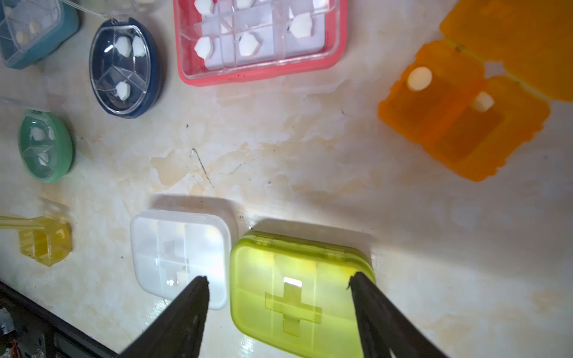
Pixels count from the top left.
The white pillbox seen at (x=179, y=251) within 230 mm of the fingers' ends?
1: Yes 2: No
1
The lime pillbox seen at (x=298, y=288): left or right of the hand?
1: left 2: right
2
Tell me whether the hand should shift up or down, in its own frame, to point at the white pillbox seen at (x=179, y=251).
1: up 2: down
2
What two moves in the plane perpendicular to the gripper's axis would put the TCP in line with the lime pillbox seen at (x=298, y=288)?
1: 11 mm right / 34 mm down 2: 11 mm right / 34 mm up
1
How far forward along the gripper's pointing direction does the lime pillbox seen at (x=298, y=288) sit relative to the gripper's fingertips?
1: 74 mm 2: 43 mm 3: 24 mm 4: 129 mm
3
